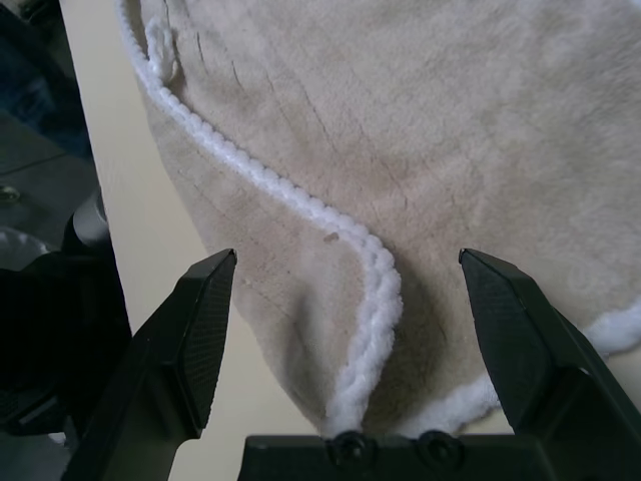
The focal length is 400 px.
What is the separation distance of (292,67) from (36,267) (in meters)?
0.26

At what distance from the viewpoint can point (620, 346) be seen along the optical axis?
105 mm

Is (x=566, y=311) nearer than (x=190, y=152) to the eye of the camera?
Yes

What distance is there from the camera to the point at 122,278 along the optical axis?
18.7 centimetres

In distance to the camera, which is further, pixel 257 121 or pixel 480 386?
pixel 257 121

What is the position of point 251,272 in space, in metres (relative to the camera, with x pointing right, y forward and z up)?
(-0.024, 0.152, -0.012)

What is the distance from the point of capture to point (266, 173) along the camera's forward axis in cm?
16.1

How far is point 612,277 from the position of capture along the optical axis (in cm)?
11.1

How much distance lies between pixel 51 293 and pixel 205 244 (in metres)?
0.19

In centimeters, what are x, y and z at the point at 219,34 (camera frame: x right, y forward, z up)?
(-5.0, 20.7, 10.9)

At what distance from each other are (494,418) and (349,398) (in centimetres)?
4.3

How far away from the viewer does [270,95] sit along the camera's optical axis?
17.6 cm

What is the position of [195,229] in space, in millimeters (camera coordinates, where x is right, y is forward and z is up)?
(-54, 179, 5)

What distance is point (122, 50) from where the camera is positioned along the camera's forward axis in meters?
0.25

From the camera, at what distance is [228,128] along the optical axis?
7.08 inches

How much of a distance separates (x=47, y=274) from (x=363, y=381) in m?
0.29

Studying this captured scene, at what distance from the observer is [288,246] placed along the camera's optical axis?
14.9 centimetres

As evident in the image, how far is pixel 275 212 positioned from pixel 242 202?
0.056 feet

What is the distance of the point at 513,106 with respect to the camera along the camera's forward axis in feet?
0.44

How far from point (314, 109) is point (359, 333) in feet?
0.32
